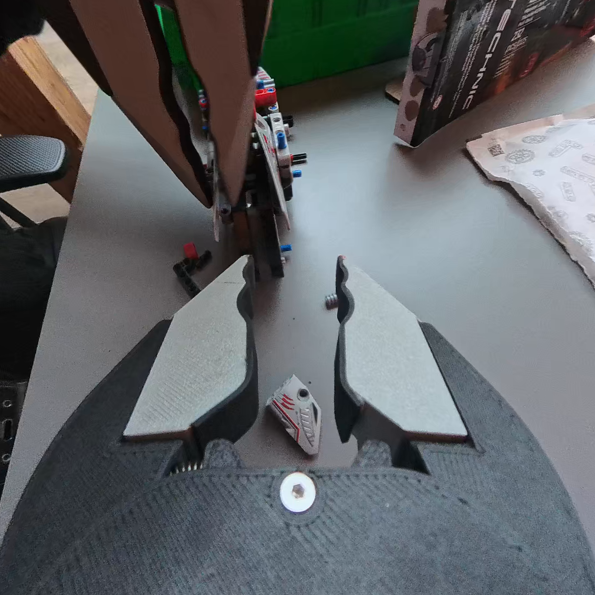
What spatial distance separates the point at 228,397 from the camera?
70mm

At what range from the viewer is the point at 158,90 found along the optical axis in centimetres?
12.4

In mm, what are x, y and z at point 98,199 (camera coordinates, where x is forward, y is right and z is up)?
(273, -185, 93)

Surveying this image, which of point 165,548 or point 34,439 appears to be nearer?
point 165,548

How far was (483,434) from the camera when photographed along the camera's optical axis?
64 mm

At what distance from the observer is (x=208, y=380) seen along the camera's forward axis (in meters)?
0.074

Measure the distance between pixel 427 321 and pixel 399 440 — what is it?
6.12 inches

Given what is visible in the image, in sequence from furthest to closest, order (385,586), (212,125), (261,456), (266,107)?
(266,107) > (261,456) > (212,125) > (385,586)

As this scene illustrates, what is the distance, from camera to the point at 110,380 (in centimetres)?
7.4

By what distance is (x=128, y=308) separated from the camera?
0.730 feet

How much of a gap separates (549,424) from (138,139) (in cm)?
41.6

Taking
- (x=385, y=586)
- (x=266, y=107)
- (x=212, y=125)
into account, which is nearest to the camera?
(x=385, y=586)

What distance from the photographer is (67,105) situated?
0.853 m

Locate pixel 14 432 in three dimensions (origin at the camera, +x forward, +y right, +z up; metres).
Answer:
(0.239, -0.224, -0.106)

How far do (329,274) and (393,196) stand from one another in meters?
0.095

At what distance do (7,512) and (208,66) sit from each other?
256mm

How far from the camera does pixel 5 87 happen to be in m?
0.715

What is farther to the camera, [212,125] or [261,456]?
[261,456]

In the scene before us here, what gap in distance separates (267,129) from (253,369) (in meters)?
0.157

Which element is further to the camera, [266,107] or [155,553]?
[266,107]

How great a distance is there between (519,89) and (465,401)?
0.386 m

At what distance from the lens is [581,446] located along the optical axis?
168 millimetres

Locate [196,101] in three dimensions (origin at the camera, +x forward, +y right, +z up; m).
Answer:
(0.329, -0.114, 0.224)
